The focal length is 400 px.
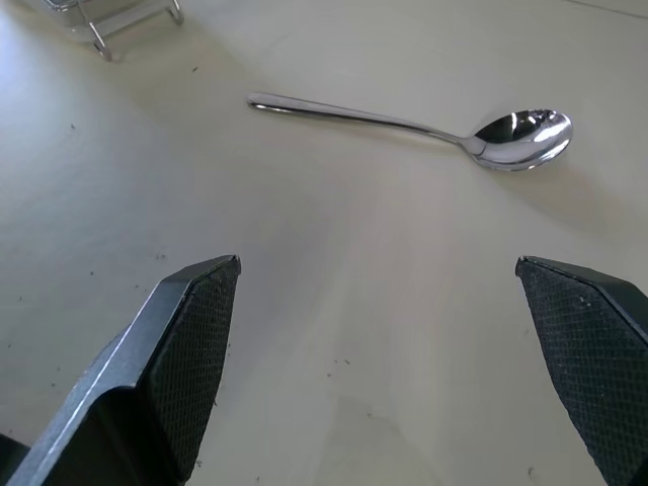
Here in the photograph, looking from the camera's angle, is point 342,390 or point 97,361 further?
point 342,390

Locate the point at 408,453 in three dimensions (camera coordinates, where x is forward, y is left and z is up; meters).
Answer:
(0.137, -0.031, -0.072)

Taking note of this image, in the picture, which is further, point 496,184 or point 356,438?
point 496,184

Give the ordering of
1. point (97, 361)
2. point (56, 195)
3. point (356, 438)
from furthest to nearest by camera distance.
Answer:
point (56, 195), point (356, 438), point (97, 361)

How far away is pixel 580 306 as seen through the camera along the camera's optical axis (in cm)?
7.7

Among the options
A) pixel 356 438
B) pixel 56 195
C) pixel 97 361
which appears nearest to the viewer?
pixel 97 361

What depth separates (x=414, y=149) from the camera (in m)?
0.219

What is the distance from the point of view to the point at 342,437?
0.455 feet

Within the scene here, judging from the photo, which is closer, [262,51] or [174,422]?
[174,422]

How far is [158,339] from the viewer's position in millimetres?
62

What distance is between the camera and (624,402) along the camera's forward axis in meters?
0.065

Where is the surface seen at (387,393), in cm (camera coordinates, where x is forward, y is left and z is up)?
(14.8, -2.5, -5.6)

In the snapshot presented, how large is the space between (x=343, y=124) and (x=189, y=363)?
183 millimetres

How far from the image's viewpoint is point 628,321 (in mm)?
65

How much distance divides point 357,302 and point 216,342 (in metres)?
0.090

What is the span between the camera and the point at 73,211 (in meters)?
0.188

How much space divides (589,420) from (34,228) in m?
0.215

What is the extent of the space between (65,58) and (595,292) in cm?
30.1

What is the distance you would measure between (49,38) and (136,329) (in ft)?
0.927

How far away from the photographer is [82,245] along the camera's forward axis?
0.587 ft

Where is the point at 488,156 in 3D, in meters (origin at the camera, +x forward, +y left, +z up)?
(0.211, -0.090, 0.046)

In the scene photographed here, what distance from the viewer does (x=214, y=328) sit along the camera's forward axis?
0.084 m
